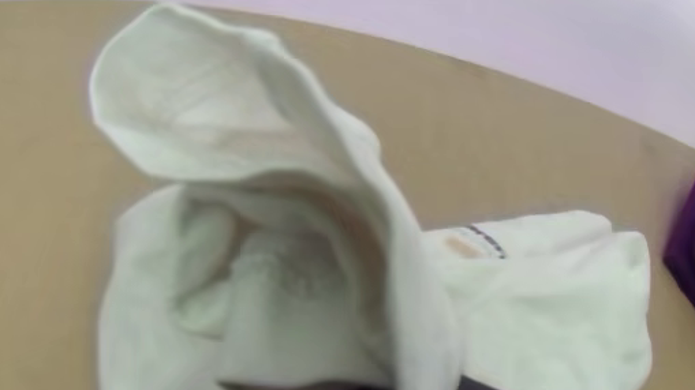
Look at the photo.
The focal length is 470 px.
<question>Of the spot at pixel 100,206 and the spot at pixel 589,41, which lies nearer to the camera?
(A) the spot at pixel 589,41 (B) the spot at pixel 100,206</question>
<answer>(B)</answer>
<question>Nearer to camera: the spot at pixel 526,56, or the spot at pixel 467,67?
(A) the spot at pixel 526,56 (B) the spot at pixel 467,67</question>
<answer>(B)</answer>
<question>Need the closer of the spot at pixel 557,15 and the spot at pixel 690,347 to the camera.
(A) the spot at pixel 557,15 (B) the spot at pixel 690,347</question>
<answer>(B)</answer>
